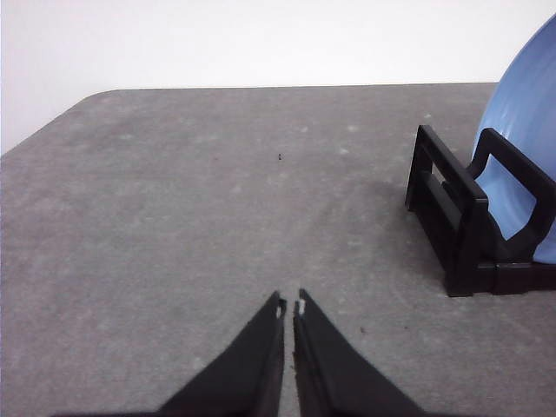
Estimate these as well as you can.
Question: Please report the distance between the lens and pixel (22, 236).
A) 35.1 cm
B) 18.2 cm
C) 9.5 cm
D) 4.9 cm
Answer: A) 35.1 cm

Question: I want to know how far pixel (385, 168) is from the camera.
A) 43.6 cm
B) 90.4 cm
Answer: A) 43.6 cm

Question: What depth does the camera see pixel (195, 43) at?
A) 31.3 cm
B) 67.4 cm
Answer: B) 67.4 cm

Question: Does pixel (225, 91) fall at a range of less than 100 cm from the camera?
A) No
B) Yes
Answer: B) Yes

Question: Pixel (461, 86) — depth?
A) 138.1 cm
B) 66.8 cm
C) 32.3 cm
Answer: B) 66.8 cm

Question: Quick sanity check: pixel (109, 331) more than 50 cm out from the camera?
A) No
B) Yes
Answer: A) No

